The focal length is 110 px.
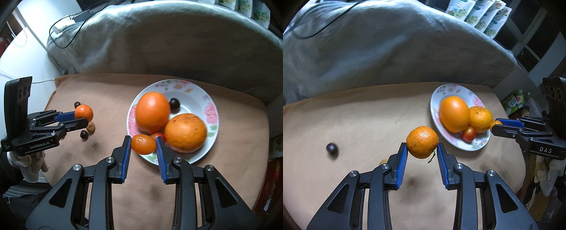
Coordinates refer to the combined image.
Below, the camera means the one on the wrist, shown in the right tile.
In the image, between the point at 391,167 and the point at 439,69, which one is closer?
the point at 391,167

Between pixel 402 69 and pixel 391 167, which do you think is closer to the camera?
pixel 391 167

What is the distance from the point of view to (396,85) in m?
0.228

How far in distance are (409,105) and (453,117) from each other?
3.66 inches

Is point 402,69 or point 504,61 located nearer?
point 402,69

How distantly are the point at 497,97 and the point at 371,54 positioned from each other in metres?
0.651

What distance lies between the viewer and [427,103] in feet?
0.775

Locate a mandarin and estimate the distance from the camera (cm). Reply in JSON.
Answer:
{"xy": [422, 142], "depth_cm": 10.5}

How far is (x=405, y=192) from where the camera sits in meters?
0.142

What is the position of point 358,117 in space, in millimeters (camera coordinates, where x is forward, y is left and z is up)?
(175, 117, -1)

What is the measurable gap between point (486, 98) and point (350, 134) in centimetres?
40.4

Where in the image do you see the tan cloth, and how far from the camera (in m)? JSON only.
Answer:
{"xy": [362, 120], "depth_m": 0.176}

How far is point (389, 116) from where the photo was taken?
19.7cm

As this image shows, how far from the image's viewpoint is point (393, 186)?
64 millimetres

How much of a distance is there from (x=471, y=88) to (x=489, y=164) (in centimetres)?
23.1

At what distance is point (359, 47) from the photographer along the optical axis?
11.5 cm

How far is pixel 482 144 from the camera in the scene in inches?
7.69

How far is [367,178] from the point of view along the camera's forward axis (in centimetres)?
6.5

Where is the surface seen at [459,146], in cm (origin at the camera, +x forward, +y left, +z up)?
(17.9, -6.5, -5.1)
